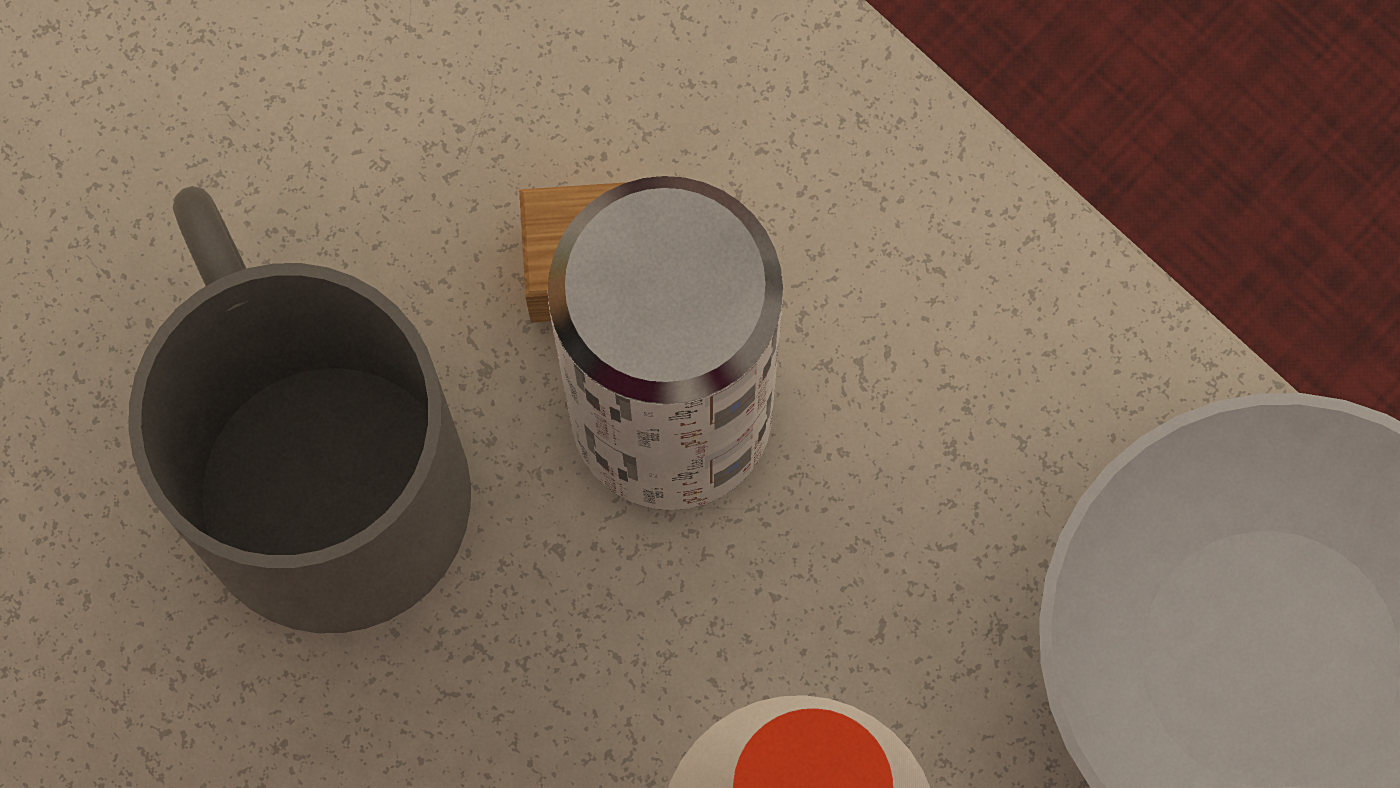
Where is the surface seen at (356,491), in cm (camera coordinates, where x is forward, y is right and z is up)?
(85.3, -9.0, -2.5)

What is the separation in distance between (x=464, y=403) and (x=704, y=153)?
0.094 meters

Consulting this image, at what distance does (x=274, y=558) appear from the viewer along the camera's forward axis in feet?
2.471

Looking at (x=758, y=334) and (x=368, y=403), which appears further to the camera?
(x=368, y=403)

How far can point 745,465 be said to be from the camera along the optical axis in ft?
2.744

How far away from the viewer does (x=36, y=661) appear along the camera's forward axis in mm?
847

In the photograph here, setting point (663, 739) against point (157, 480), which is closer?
point (157, 480)

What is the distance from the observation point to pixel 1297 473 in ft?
2.765

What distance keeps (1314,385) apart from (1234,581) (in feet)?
2.398

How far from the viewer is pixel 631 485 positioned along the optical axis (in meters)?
0.829

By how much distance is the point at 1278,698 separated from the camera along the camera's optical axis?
84.1 cm

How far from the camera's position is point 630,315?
28.72 inches

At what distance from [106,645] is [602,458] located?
0.468 ft

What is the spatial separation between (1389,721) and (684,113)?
0.245 metres

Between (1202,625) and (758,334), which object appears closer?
(758,334)

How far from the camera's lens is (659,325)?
28.70 inches

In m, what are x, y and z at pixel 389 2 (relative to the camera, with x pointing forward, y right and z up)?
(0.888, -0.084, 0.107)
